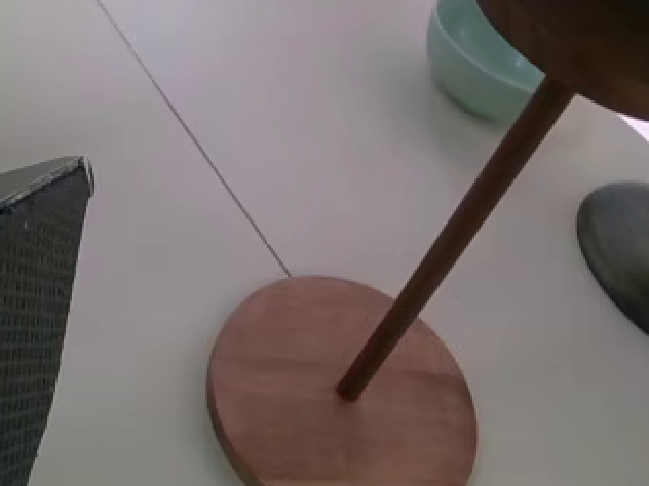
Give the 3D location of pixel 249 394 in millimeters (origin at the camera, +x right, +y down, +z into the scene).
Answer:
(-37, 72, 399)

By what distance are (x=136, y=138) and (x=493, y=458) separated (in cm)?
27.2

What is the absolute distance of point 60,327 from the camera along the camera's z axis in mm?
92

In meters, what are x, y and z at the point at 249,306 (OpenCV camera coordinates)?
(-0.040, 0.032, 0.429)

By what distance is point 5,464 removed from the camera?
7.5 cm

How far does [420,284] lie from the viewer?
344 mm

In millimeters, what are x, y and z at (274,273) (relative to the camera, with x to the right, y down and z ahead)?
(-29, 16, 465)

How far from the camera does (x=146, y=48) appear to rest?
54.7 centimetres

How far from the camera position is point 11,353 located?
75mm

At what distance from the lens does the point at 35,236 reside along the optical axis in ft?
0.268

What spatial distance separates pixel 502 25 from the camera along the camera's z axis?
0.796 ft

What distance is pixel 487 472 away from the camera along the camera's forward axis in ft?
1.438

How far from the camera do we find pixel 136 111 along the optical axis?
1.654 feet
